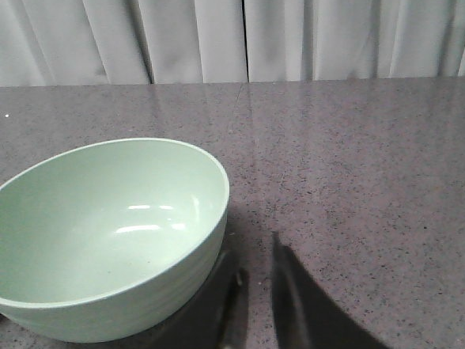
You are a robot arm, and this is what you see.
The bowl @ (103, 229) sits 31.2 centimetres from the gripper's fingertips.
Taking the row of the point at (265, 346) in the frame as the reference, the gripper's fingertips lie above it.
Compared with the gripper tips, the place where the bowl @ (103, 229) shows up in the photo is higher.
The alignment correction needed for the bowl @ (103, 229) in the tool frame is 15.2 centimetres to the left and 11.9 centimetres down.
